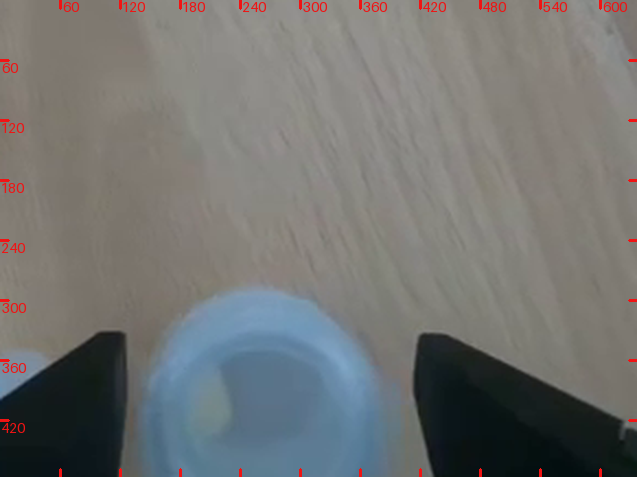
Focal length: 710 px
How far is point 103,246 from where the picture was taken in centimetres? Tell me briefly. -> Maybe 14.8 centimetres.
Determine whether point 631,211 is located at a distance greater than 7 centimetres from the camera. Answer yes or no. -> Yes
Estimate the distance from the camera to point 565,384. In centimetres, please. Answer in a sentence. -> I'd estimate 15.5 centimetres.
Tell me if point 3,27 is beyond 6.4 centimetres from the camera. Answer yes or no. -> Yes
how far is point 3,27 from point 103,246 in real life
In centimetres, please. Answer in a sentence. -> They're about 5.3 centimetres apart.
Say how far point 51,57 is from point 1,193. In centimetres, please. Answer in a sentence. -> That's roughly 3.2 centimetres.
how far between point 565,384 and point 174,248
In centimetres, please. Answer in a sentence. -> They're about 8.6 centimetres apart.
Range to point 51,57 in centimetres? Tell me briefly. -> Depth: 14.8 centimetres.
